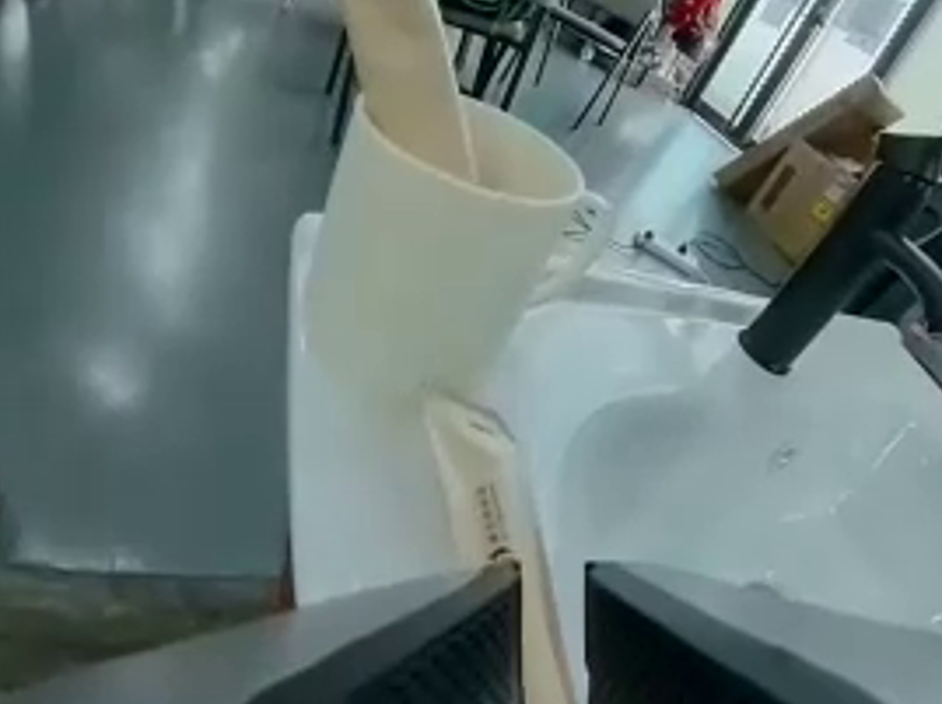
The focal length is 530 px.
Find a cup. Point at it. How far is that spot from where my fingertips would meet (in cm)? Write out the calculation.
Where the fingertips would meet: at (583, 549), depth ≈ 11.0 cm
Cup: at (425, 274), depth ≈ 16.9 cm
Ahead = object depth - fingertip depth = 16.9 - 11.0 = 5.9 cm
Right of the fingertips ≈ -4.8 cm
Down from the fingertips ≈ -6.4 cm
Total distance = √(ahead² + right² + down²) = √(5.9² + (-4.8)² + (-6.4)²) = 9.9 cm
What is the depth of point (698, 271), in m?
1.718
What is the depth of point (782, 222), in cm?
241.7
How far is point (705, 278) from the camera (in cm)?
169.9
